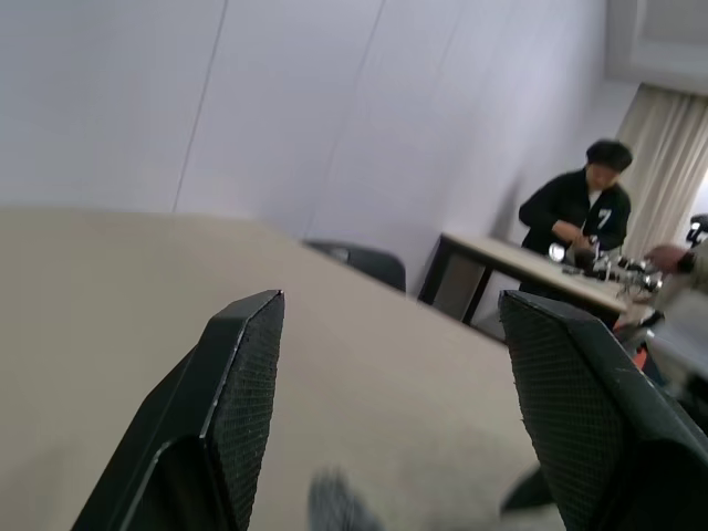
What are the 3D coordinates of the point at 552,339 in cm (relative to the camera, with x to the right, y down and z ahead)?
(3.6, 1.3, 7.9)

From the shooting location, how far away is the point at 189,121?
0.698 metres

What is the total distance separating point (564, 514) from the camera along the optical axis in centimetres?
7.4

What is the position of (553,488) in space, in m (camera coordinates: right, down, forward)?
(0.036, 0.040, 0.078)

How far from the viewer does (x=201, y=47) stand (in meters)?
0.660

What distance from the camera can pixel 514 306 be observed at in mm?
98

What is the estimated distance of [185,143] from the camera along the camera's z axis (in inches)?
27.87

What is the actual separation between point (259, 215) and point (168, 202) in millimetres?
199

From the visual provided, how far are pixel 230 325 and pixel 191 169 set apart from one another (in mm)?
733

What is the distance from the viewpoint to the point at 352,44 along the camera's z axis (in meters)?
0.879

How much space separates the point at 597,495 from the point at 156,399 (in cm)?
6.8

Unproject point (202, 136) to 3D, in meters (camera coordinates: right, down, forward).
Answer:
(-0.252, -0.224, 0.727)

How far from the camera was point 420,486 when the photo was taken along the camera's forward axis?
0.293 m

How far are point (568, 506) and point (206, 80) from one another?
2.482 feet

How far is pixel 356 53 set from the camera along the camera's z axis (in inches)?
35.33

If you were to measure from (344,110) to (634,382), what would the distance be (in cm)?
94.7

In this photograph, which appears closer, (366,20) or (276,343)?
(276,343)

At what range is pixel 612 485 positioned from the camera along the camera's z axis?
0.063 meters

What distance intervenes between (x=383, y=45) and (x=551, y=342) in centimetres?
99.2
